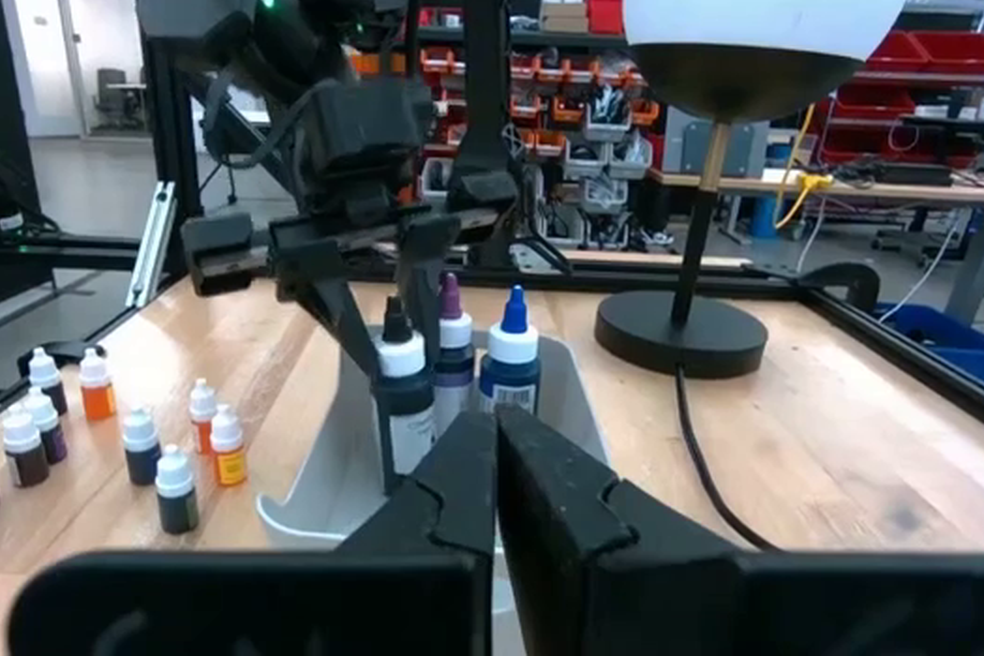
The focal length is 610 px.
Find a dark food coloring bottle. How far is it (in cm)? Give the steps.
Pixel: (21, 433)
Endpoints: (12, 404), (33, 484)
Span in pixels = √((33 - 12)² + (484 - 404)²) = 83 px
Physical span ≈ 4.8 cm
Distance = focal length × physical span / span in pixels = 610 × 4.8 / 83 = 35.3 cm
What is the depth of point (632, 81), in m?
2.035
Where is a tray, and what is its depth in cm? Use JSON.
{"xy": [332, 499], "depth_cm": 33.5}
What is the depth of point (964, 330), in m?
2.321
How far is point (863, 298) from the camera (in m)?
0.703
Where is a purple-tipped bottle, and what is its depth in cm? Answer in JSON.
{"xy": [458, 357], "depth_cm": 34.1}
